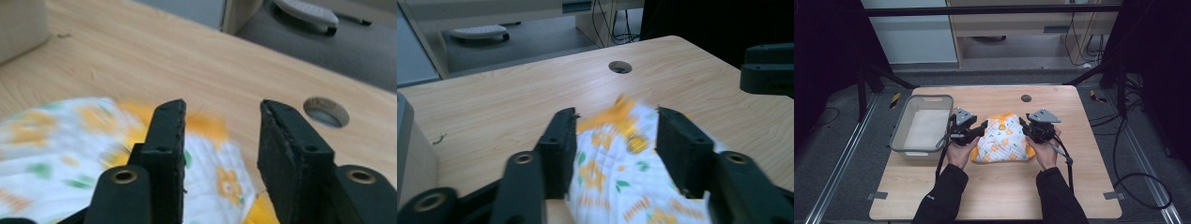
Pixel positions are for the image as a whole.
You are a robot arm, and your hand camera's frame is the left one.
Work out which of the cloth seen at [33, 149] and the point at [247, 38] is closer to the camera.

The cloth seen at [33, 149]

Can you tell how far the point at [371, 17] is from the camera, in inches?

About 46.6 inches

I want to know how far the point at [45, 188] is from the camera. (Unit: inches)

About 7.5 inches

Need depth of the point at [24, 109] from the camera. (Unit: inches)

About 11.7 inches

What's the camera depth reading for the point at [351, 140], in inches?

About 12.4 inches

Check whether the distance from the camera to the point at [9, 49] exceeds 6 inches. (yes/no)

Yes

